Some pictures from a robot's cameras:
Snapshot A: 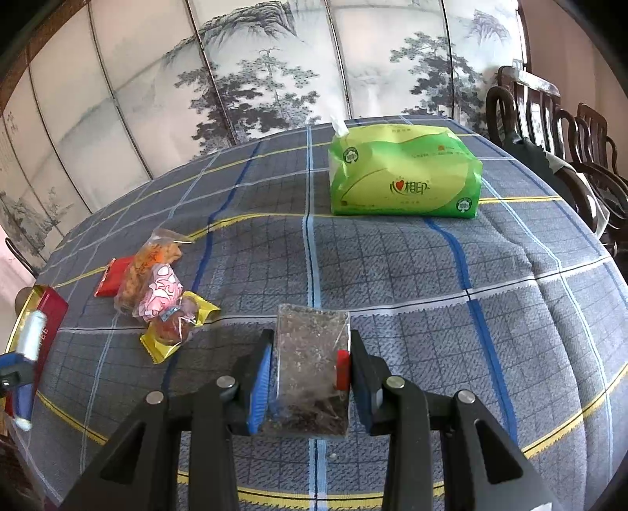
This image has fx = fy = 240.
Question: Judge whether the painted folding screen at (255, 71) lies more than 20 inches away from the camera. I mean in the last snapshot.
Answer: yes

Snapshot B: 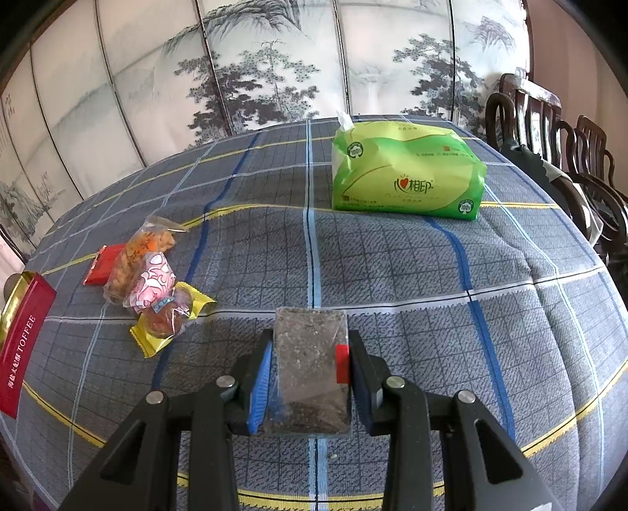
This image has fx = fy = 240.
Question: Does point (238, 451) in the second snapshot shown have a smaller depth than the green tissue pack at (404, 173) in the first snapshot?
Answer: yes

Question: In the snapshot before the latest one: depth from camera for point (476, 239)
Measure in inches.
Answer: 6.1 inches

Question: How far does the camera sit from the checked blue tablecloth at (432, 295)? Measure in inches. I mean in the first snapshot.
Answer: 5.5 inches

